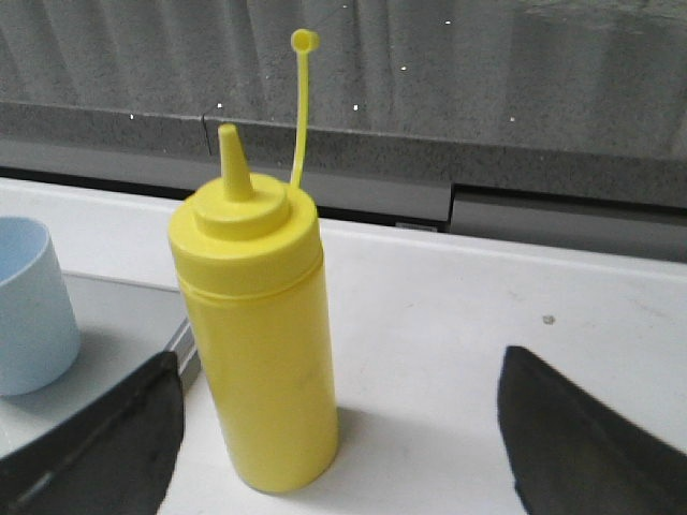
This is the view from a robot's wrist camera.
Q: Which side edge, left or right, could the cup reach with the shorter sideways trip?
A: left
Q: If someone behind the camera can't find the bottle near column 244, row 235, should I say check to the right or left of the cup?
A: right
